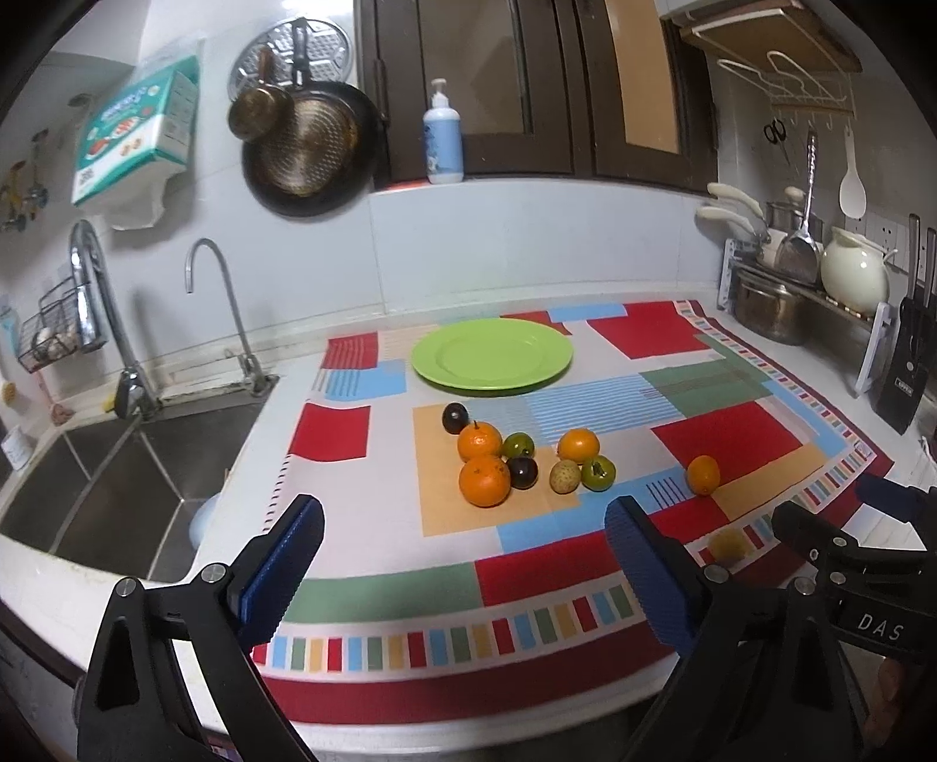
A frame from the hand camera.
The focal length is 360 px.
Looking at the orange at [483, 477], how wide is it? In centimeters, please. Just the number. 3.9
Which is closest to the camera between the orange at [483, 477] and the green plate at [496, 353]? orange
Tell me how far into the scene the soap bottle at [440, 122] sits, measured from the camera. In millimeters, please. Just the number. 433
